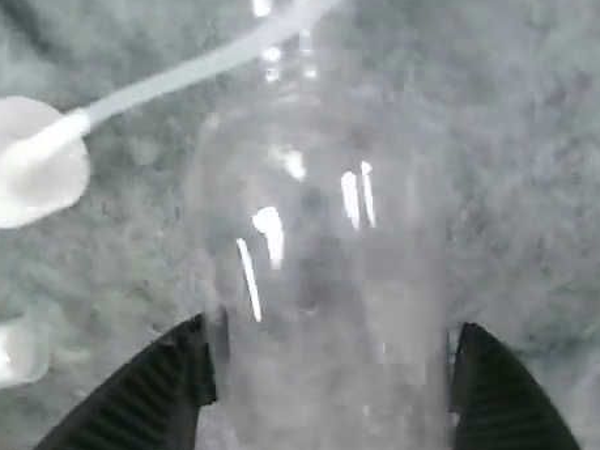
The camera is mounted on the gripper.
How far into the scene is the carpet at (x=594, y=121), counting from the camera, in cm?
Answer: Roughly 12.8 cm.
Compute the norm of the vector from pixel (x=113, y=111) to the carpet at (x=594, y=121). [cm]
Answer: 10.7 cm or so.
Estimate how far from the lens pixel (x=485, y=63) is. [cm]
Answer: Close to 12.6 cm.
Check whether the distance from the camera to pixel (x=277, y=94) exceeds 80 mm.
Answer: yes
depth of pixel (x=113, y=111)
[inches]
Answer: I'd say 5.4 in.
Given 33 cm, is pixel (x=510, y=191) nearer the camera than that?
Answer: yes
